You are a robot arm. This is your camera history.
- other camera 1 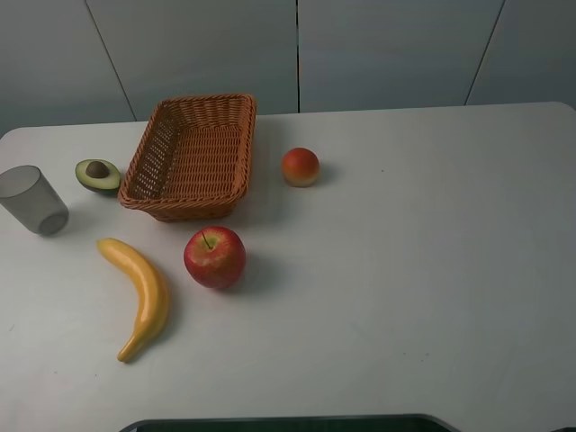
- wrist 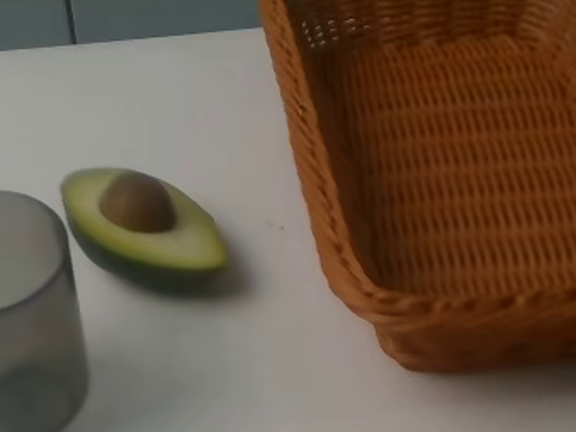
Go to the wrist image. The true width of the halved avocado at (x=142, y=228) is 5.1 centimetres.
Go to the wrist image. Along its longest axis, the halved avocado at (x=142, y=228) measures 8.9 centimetres.
